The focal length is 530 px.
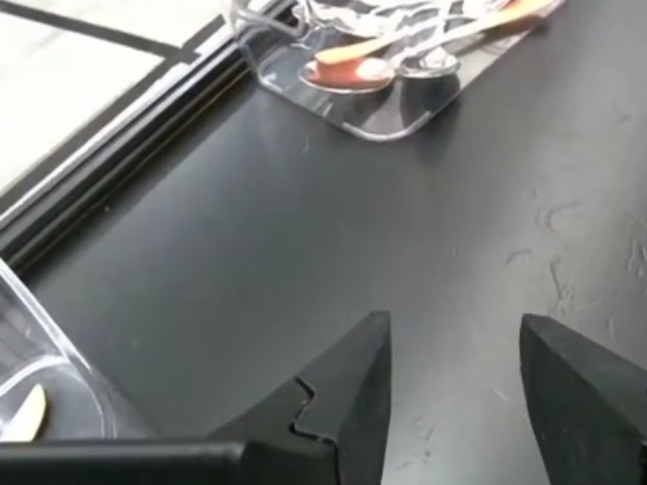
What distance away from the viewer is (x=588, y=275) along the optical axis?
244mm

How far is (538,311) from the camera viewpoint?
23.9 cm

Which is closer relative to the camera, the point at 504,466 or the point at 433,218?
the point at 504,466

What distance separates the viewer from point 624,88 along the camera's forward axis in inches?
12.44

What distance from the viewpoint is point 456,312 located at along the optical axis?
24.9 centimetres

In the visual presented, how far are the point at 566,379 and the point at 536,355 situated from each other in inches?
0.47

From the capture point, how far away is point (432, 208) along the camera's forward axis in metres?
0.292

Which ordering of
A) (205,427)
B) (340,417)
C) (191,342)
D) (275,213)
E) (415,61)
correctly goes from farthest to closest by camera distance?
(415,61) > (275,213) > (191,342) > (205,427) > (340,417)

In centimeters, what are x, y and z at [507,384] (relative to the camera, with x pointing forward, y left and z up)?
(22.2, -8.0, -6.2)

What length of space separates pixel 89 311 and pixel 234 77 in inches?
7.68

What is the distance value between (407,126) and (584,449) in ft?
0.927

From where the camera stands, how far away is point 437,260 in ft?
0.883

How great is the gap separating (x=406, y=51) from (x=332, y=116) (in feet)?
0.235

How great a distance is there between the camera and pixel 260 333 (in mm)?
267

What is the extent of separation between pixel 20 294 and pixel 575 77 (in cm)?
35.8

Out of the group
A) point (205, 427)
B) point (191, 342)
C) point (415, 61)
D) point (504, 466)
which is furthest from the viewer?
point (415, 61)

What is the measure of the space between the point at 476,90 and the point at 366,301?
0.174 m

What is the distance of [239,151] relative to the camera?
35.4 cm

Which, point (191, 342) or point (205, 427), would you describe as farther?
point (191, 342)

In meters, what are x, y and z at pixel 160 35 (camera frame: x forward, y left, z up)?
(2.158, 0.616, 0.802)

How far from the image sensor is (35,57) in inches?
87.82

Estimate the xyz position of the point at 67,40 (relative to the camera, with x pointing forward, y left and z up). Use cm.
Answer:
(227.6, 100.2, 80.7)

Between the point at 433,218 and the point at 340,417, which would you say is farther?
the point at 433,218
